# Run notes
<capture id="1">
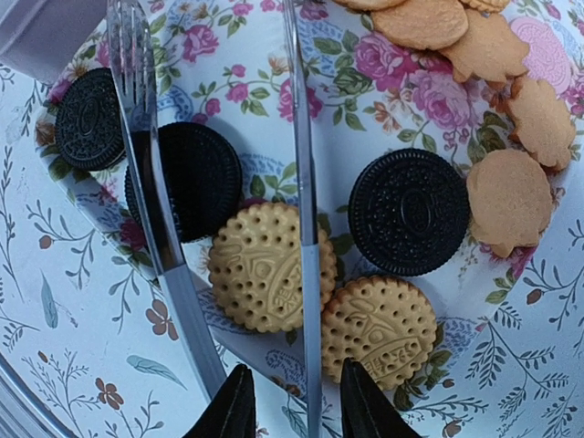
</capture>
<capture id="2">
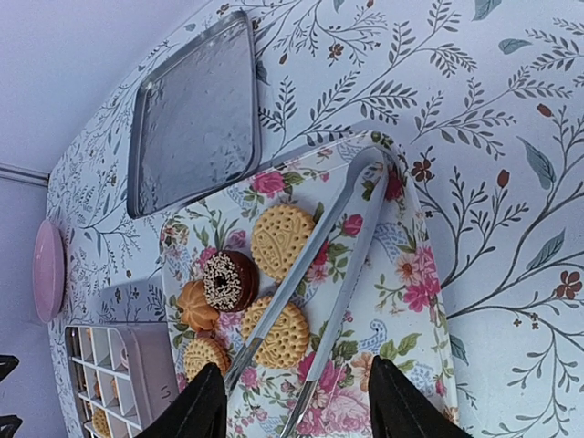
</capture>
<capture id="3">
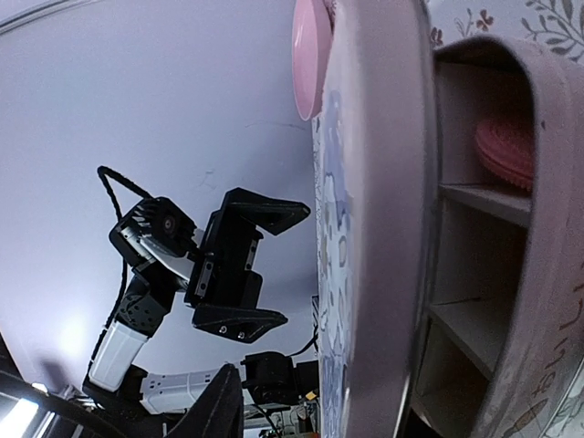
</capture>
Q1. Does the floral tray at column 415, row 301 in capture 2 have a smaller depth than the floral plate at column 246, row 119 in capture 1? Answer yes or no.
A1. no

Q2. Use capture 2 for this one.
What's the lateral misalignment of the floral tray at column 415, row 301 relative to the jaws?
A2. 65 mm right

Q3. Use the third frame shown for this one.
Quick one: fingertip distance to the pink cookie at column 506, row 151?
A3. ~93 mm

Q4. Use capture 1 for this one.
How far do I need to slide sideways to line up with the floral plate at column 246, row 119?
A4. 19 mm left

